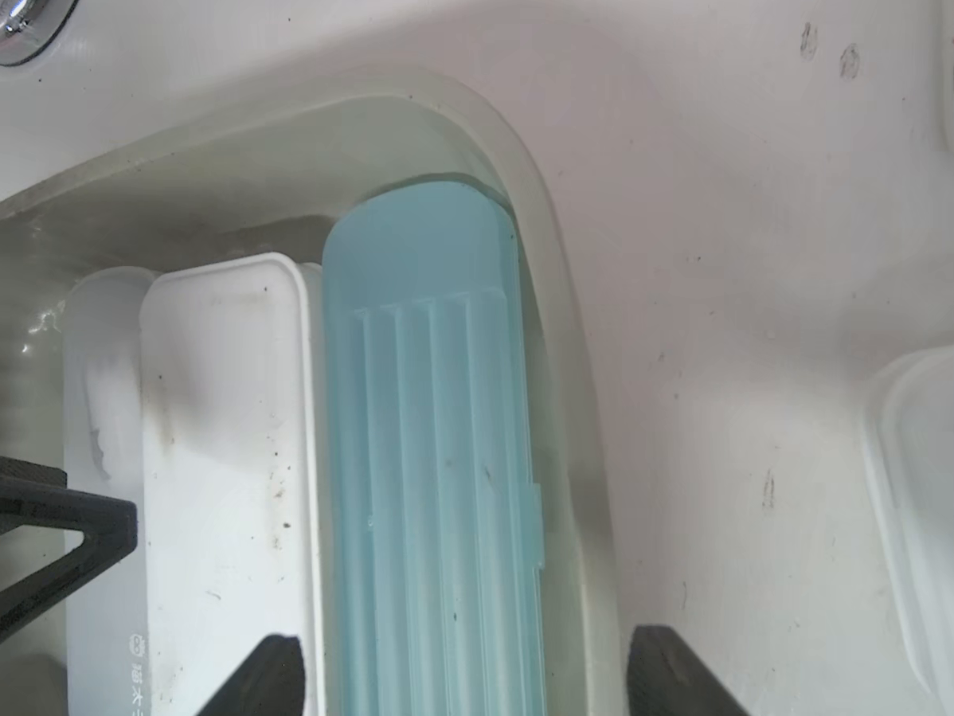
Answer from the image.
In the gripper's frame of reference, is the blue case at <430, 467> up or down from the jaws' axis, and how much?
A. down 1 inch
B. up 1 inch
A. down 1 inch
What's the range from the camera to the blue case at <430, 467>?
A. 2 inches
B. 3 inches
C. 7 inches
C. 7 inches
